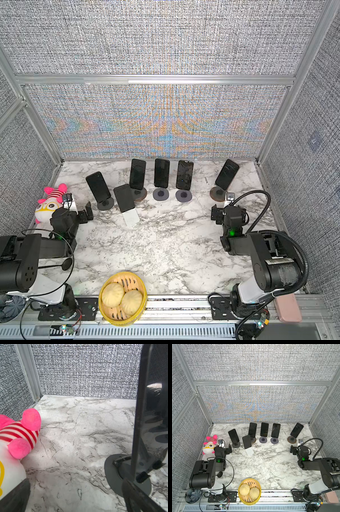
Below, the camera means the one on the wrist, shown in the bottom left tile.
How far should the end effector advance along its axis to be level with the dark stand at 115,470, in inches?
approx. 2.9 in

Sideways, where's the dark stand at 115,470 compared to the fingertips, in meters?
0.083 m right

